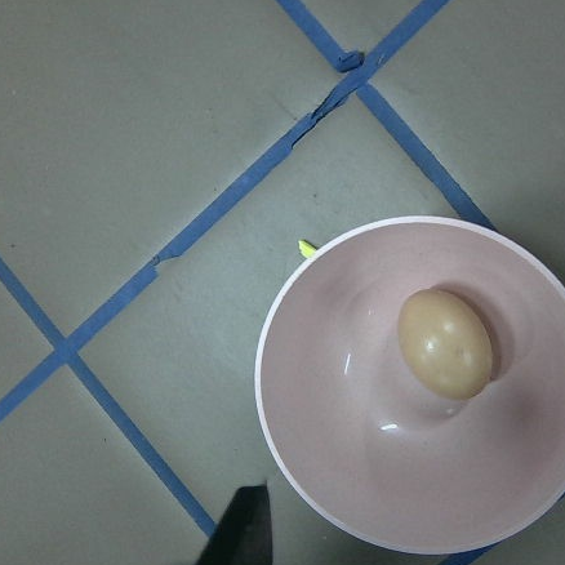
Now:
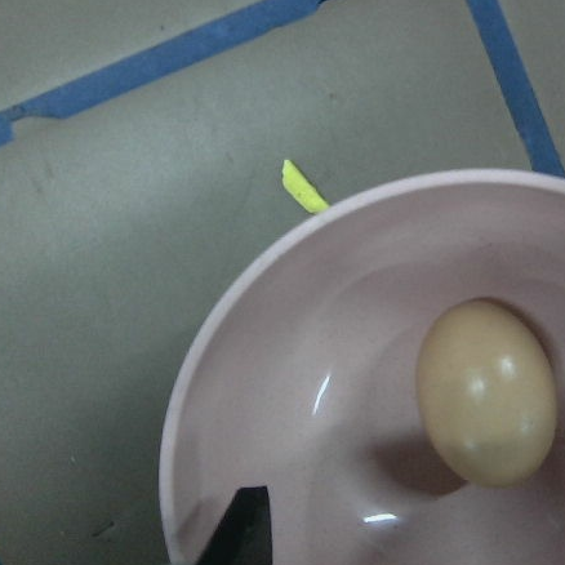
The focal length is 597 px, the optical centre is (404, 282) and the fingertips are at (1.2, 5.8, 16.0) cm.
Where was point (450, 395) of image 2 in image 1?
[416, 348]
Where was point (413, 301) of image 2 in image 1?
[389, 299]
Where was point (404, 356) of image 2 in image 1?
[395, 333]
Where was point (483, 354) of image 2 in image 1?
[432, 321]
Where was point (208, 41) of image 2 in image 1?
[240, 189]
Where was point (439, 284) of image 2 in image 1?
[400, 285]
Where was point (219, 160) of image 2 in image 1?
[265, 252]
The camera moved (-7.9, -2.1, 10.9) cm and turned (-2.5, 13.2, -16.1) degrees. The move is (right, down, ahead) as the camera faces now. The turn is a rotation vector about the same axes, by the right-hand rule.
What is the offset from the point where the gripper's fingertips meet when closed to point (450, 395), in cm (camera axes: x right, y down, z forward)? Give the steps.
Match in image 1: (416, 348)
Lens distortion: small
With the camera's turn undone = (416, 348) rotated by (2.5, -13.2, 16.1) degrees = (263, 304)
Disparity in x = 263 - 450 = -187 px
Pixels from centre = 263 - 404 = -141 px
Depth = (focal length * move right - pixels from centre * move ahead) / disparity = (597 * (-7.9) - (-141) * 10.9) / (-187) = (-4716.3 - (-1536.9)) / (-187) = -3179.4 / (-187) = 17.0 cm
Right of the camera = (x - centre x) * depth / focal length = (450 - 404) * 17.0 / 597 = 1.3 cm
Down from the camera = (y - centre y) * depth / focal length = (395 - 282) * 17.0 / 597 = 3.2 cm
Offset = (right, down, depth) - fingertips = (1.3, 3.2, 17.0) - (1.2, 5.8, 16.0) = (0.1, -2.6, 1.0) cm
Between the fingers? no
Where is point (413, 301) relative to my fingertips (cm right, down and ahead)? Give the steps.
Match in image 1: (389, 299)
Lens distortion: small
With the camera's turn undone = (389, 299) rotated by (2.5, -13.2, 16.1) degrees = (249, 249)
Disparity in x = 249 - 413 = -164 px
Pixels from centre = 249 - 404 = -155 px
Depth = (focal length * move right - pixels from centre * move ahead) / disparity = (597 * (-7.9) - (-155) * 10.9) / (-164) = (-4716.3 - (-1689.5)) / (-164) = -3026.8 / (-164) = 18.5 cm
Right of the camera = (x - centre x) * depth / focal length = (413 - 404) * 18.5 / 597 = 0.3 cm
Down from the camera = (y - centre y) * depth / focal length = (301 - 282) * 18.5 / 597 = 0.6 cm
Offset = (right, down, depth) - fingertips = (0.3, 0.6, 18.5) - (1.2, 5.8, 16.0) = (-0.9, -5.2, 2.5) cm
Between the fingers? no
